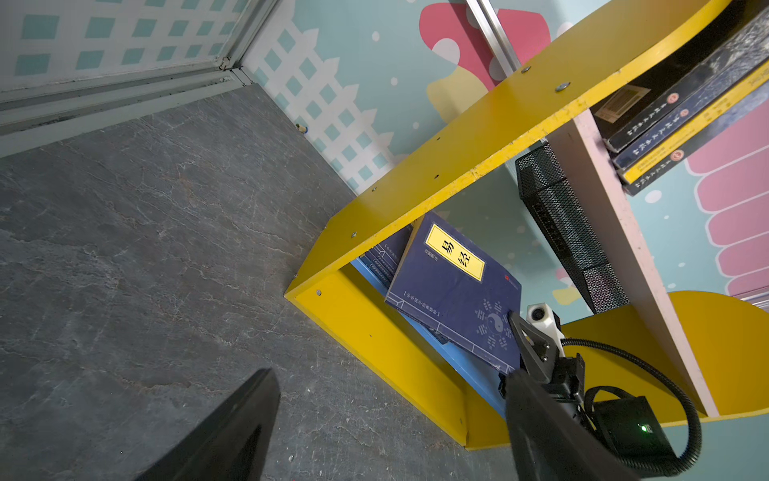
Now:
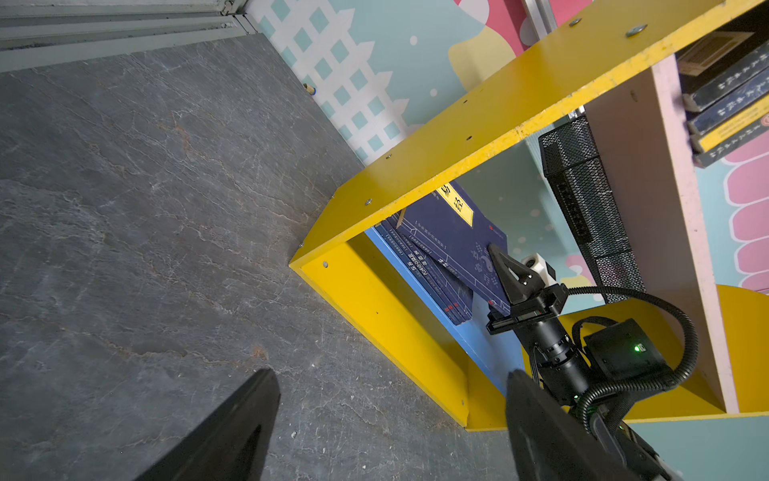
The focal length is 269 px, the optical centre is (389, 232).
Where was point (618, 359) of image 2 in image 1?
moved
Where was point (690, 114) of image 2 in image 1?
[612, 154]
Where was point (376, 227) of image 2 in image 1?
[361, 258]
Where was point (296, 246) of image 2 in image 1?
[290, 277]
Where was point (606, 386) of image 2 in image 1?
moved
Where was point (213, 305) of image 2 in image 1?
[214, 338]
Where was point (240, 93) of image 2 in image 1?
[237, 140]
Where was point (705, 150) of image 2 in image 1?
[630, 182]
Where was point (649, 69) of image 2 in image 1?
[571, 120]
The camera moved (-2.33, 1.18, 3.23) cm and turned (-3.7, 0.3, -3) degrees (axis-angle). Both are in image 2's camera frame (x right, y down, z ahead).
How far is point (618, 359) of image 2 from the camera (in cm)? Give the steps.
Same point in image 1: it moved, so can't triangulate
Estimated depth ≈ 29.9 cm
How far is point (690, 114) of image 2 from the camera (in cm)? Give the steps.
Same point in image 1: (612, 154)
Lens distortion: small
Without the rotation = (612, 154) rotated by (3.7, -0.3, 3) degrees = (618, 147)
Shift in x = 618 - 690 = -72 px
Pixels from centre = 618 - 389 = 229 px
Depth = (focal length × move right - pixels from centre × move ahead) / shift = (269 × (-2.33) - 229 × 3.23) / (-72) = (-626.77 - 739.67) / (-72) = -1366.44 / (-72) = 19.0 cm
